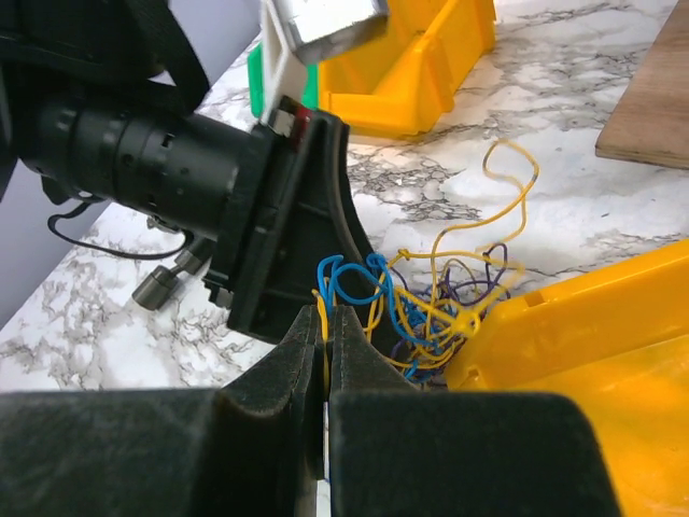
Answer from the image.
Question: Pixel x=514, y=163 or pixel x=218, y=318, farther from camera?
Answer: Pixel x=218, y=318.

Question: Is pixel x=607, y=287 less than 300 mm out from the lens? Answer yes or no.
Answer: Yes.

Question: which one is more distant pixel x=430, y=266 or pixel x=192, y=148
Answer: Pixel x=430, y=266.

Question: how far away is pixel x=451, y=197 from the camera in this shot
(in millimeters) Roughly is fine.
Answer: About 342 mm.

Question: Please tell me the depth of pixel x=556, y=142 as seen from the camera. (in millimeters) Roughly is fine.
Answer: About 326 mm.

Question: Give an estimate of the distance between pixel x=607, y=287 and pixel x=514, y=163. (in millimeters) Roughly is fine.
Answer: About 179 mm.

